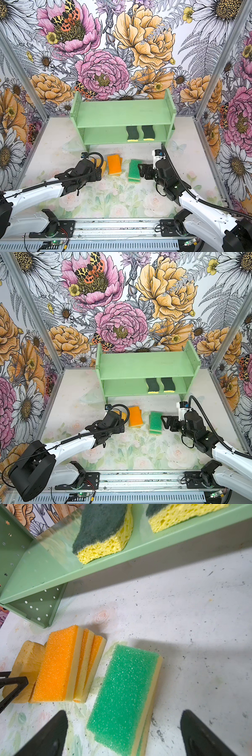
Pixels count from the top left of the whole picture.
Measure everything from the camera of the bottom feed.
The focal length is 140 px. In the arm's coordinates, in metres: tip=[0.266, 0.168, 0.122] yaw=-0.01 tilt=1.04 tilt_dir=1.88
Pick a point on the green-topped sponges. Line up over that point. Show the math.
Green-topped sponges: at (122, 695)
Where the gripper would land: (164, 717)
Offset right in the image ~ -0.039 m
Offset up in the image ~ 0.023 m
Image right, in the arm's axes = (cos(yaw), sin(yaw)) = (cos(-0.01), sin(-0.01)) = (1.000, -0.010)
Image up, in the arm's axes = (-sin(yaw), cos(yaw)) = (0.010, 1.000)
Move = offset right * image right + offset up * image up = -0.039 * (1.000, -0.010) + 0.023 * (0.010, 1.000) = (-0.039, 0.023) m
New position = tip + move = (0.266, 0.168) + (-0.039, 0.023) = (0.227, 0.191) m
Length of the move = sqrt((-0.039)**2 + 0.023**2) = 0.045 m
Lined up before the move (within 0.02 m)? 0.045 >= 0.02, so no
